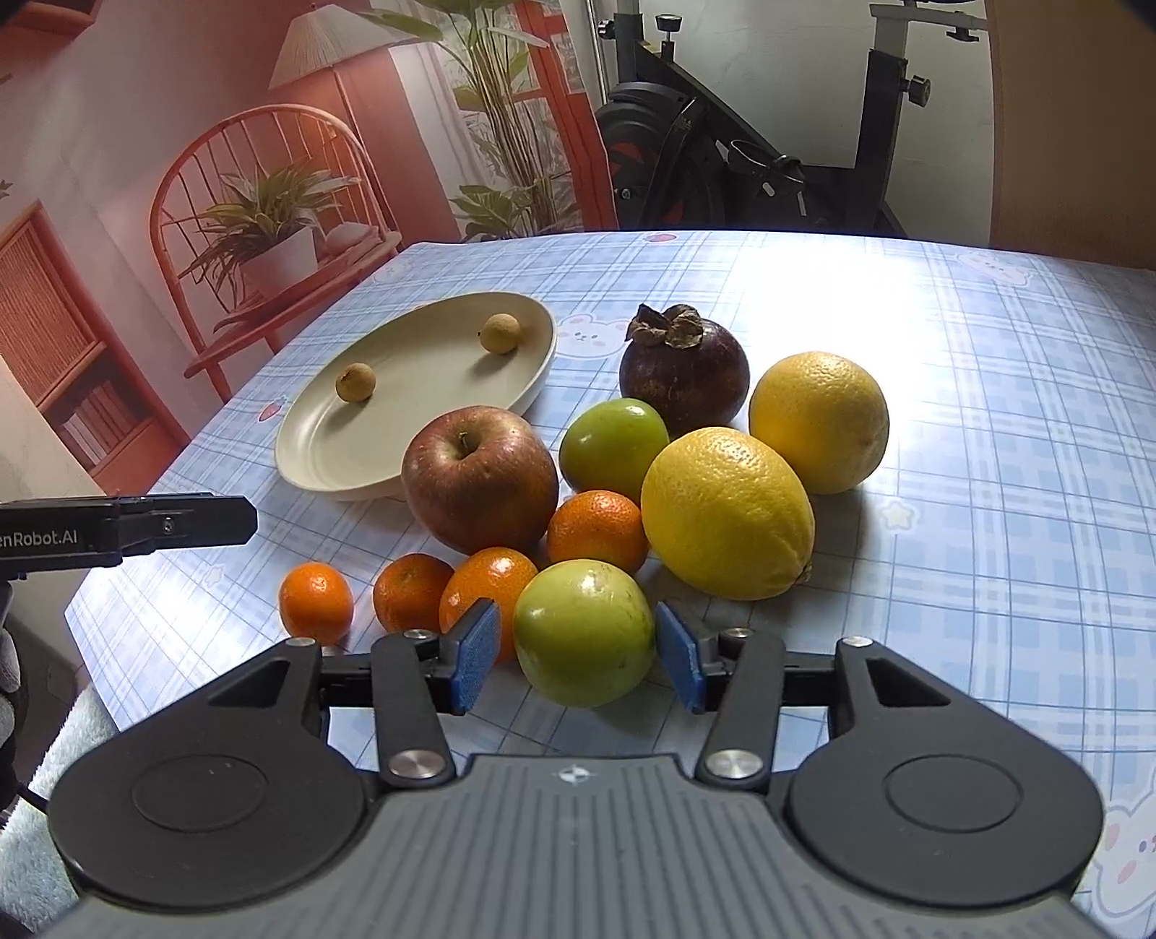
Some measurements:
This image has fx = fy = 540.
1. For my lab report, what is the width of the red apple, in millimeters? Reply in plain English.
Width-wise, the red apple comes in at 62 millimeters.
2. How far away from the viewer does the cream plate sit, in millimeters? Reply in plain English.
In this image, the depth of the cream plate is roughly 327 millimeters.
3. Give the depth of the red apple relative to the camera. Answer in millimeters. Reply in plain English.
The red apple is at a depth of 198 millimeters.
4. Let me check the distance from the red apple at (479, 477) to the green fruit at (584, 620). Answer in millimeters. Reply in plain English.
The Euclidean distance from the red apple at (479, 477) to the green fruit at (584, 620) measures 83 millimeters.
